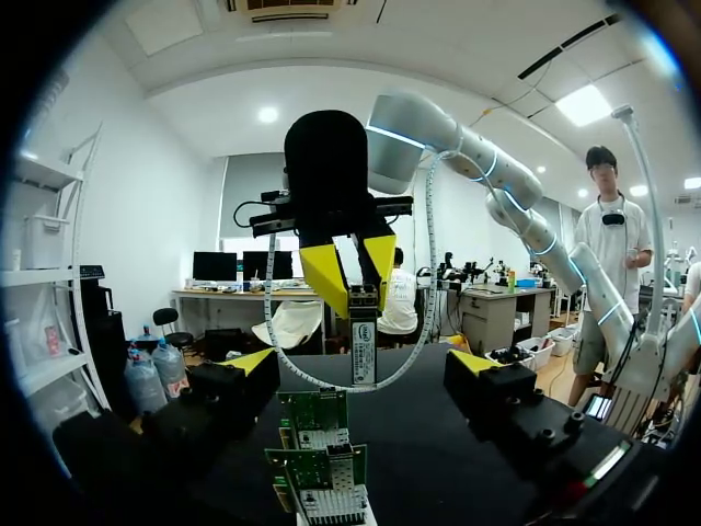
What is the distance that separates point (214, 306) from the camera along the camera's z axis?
8.569 feet

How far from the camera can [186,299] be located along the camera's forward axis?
2.23 meters

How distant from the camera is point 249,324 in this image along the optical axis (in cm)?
268.6

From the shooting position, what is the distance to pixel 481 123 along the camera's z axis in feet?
6.12

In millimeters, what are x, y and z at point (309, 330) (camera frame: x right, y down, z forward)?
(-443, 537, 1905)

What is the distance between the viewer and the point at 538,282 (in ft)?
6.78

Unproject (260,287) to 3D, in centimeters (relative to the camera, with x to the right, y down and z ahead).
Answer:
(-109.7, 21.4, 234.1)

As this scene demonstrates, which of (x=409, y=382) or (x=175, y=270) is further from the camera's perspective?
(x=175, y=270)

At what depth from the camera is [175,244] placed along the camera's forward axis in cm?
200.2

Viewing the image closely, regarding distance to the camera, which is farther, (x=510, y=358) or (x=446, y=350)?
(x=510, y=358)

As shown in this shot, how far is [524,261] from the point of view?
340.0 cm

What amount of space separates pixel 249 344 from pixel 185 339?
3.104 feet

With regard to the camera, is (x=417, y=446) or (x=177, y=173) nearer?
(x=417, y=446)

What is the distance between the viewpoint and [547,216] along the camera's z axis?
3.65 m

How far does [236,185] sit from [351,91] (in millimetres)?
2092

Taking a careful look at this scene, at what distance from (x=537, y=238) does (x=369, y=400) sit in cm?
56.4

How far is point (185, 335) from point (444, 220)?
3483 mm
